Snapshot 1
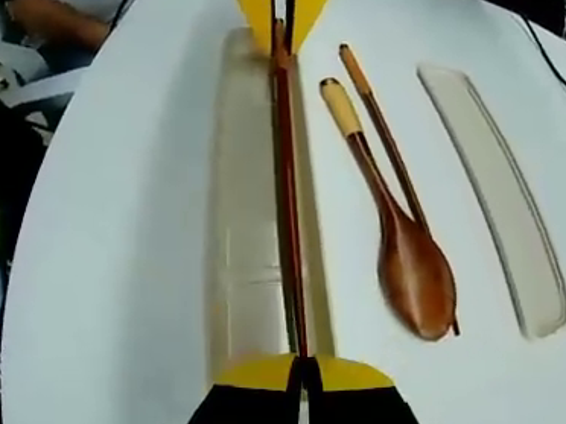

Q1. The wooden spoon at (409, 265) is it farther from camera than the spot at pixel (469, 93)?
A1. nope

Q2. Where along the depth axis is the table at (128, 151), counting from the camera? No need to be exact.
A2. ~18 cm

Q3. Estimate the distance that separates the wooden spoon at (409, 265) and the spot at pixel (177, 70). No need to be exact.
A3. ~20 cm

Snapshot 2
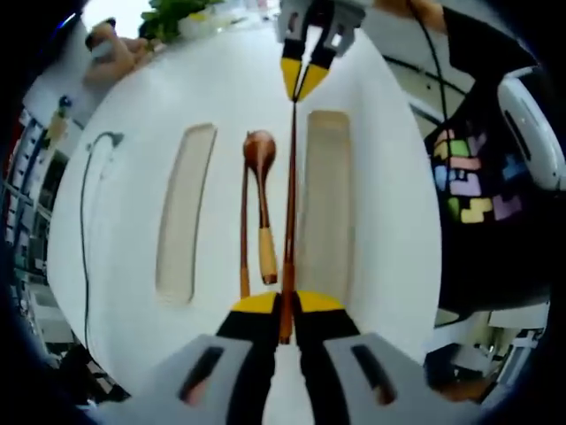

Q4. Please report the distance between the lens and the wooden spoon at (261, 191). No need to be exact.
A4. ~19 cm

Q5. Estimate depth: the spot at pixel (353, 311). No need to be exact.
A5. ~15 cm

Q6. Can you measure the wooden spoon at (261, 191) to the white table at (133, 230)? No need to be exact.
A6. ~20 cm

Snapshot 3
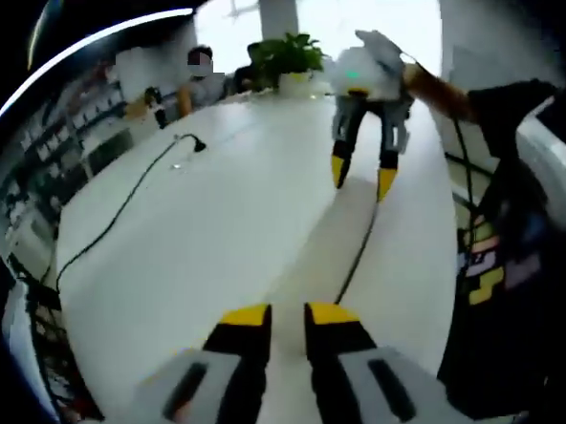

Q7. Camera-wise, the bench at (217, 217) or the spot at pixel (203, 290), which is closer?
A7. the spot at pixel (203, 290)

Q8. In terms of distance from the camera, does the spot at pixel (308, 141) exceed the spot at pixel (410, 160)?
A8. yep

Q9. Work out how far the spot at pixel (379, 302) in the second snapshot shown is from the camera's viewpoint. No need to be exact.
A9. ~15 cm

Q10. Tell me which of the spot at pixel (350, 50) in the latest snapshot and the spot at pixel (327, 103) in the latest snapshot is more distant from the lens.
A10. the spot at pixel (327, 103) in the latest snapshot

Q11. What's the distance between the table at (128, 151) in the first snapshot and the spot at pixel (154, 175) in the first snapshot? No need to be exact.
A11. ~3 cm

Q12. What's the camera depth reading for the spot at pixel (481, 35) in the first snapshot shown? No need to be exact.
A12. ~31 cm

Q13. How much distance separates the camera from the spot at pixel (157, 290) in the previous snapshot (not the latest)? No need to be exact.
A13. ~17 cm

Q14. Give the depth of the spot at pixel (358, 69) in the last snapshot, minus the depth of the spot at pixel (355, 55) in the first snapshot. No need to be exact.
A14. -10 cm

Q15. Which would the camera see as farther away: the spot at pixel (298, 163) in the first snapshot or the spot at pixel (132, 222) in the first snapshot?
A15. the spot at pixel (298, 163) in the first snapshot

